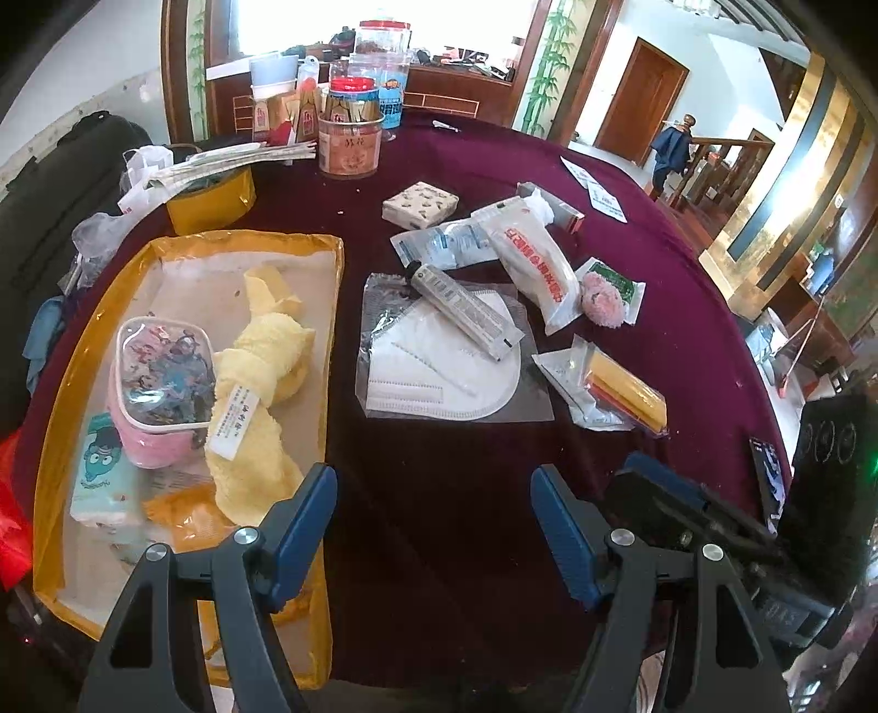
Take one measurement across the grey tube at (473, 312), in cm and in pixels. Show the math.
Actual size ≈ 9.6 cm
Edge pixels: (420, 266), (512, 346)
Size in pixels = √((512 − 420)² + (346 − 266)²) = 122 px
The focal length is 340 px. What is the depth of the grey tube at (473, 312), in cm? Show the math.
Depth = focal length × actual size ÷ size in pixels = 340 × 9.6 ÷ 122 = 26.8 cm
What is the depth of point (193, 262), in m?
0.224
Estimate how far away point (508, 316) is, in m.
0.269
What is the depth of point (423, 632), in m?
0.141
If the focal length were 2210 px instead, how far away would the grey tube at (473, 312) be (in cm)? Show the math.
Depth = focal length × actual size ÷ size in pixels = 2210 × 9.6 ÷ 122 = 173.9 cm
